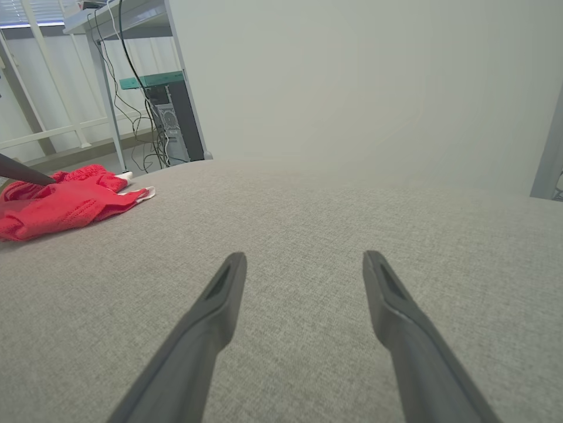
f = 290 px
lens-to-spot at pixel <167, 208> distance	29.7 centimetres
the spot at pixel <254, 247> distance to camera	20.9 centimetres
the spot at pixel <541, 258> distance from viewpoint	15.8 centimetres
